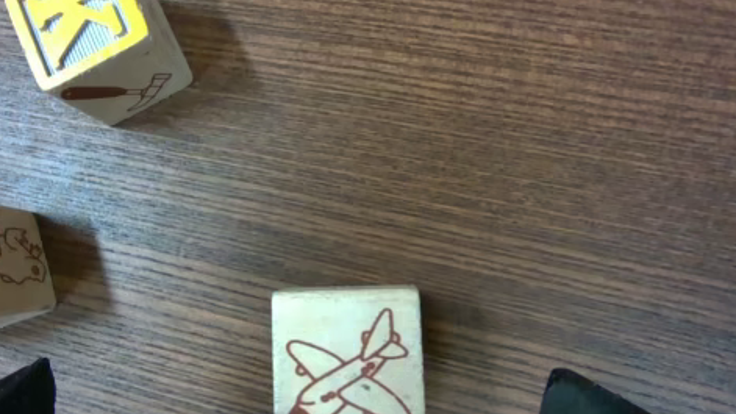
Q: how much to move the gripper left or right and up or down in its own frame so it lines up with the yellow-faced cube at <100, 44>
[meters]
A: left: 0.046, up: 0.057
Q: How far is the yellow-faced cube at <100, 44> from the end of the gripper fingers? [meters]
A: 0.088
